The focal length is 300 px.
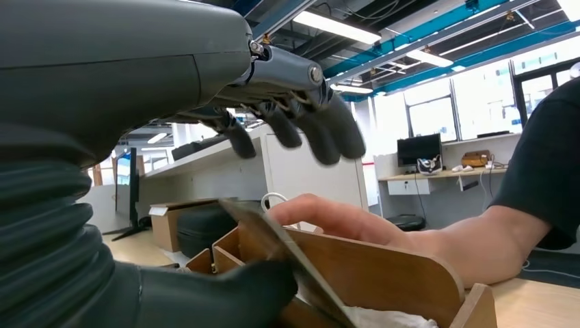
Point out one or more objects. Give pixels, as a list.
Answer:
- thin card (287,255)

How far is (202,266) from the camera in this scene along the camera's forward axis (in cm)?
23.4
